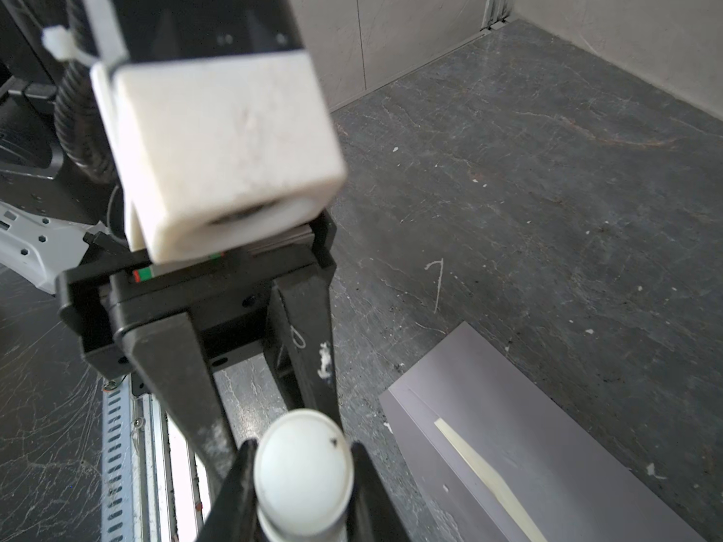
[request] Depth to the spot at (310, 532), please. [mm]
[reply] 66 mm
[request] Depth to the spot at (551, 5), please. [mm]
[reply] 623 mm
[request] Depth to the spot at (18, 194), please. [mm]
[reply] 148 mm
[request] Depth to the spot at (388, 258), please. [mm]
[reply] 436 mm
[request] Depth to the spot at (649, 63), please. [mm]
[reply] 539 mm
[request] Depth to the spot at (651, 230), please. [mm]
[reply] 416 mm
